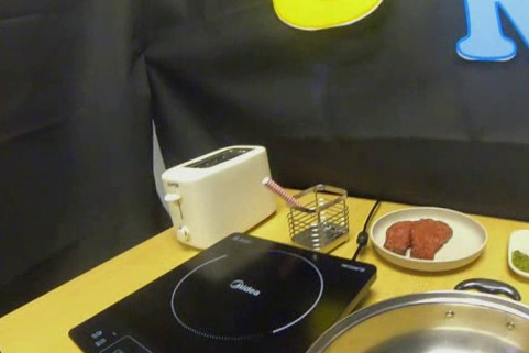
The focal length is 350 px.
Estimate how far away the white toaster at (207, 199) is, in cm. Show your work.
Physical size: about 19.8 cm
Edge pixels: (171, 213), (263, 179)
Size in pixels = sqrt((263 - 171)^2 + (213 - 179)^2) = 98 px
Depth = focal length * physical size / size in pixels = 350 * 19.8 / 98 = 70.7 cm
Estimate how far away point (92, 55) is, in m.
1.00
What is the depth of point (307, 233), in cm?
65.3
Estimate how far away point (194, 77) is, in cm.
94.9
